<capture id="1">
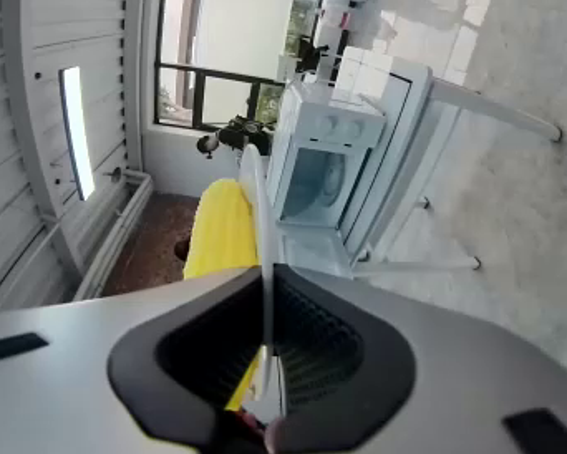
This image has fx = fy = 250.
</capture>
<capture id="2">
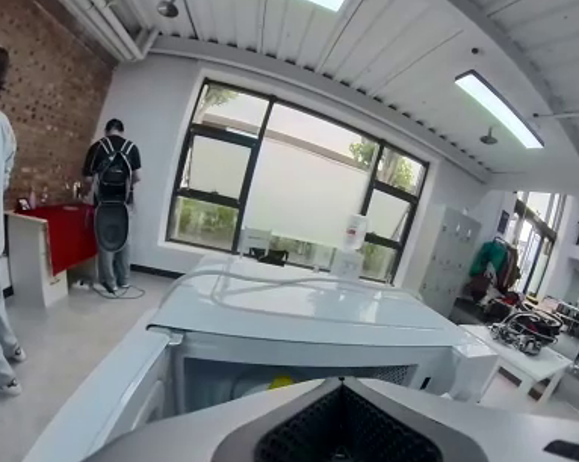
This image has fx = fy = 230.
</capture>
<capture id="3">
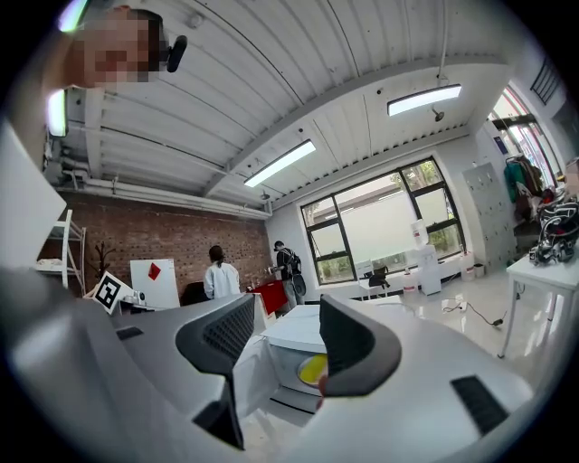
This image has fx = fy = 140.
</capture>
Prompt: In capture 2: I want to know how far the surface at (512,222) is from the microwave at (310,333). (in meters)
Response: 5.70 m

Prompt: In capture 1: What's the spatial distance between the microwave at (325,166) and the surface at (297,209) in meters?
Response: 0.20 m

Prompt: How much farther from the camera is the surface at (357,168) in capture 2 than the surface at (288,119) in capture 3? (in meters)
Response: 1.93 m

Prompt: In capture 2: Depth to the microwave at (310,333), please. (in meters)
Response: 0.23 m

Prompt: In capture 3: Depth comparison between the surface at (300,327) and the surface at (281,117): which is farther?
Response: the surface at (281,117)

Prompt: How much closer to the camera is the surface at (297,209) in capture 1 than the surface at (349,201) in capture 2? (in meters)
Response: 2.43 m

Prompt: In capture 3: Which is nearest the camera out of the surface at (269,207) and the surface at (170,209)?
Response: the surface at (170,209)

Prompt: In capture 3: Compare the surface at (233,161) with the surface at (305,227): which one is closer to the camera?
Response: the surface at (233,161)

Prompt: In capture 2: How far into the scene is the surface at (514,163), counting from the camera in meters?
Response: 2.46 m

